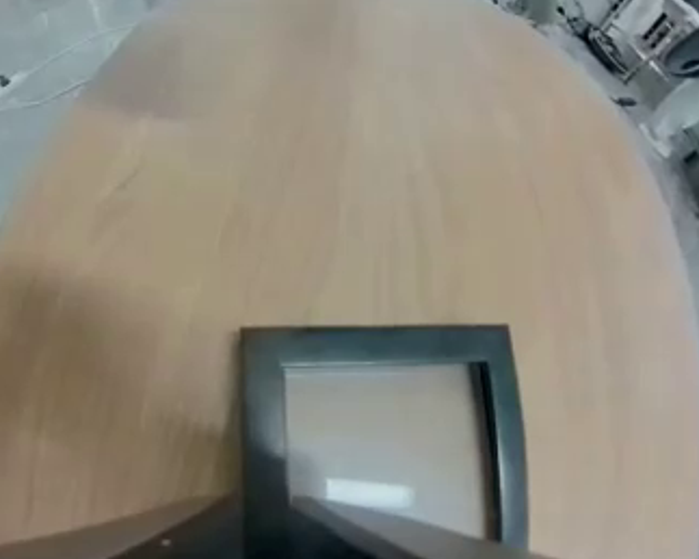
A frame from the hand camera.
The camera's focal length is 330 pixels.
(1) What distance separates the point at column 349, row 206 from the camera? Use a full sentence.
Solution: The camera is separated from the point at column 349, row 206 by 161 mm.
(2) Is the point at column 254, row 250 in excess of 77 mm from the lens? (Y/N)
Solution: Y
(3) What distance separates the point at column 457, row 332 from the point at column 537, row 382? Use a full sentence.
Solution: As the crow flies, the point at column 457, row 332 to the point at column 537, row 382 is 51 mm.
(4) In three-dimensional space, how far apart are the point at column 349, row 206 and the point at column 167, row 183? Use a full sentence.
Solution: distance from the point at column 349, row 206 to the point at column 167, row 183 is roughly 90 mm
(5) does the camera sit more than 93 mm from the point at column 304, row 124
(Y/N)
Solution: Y
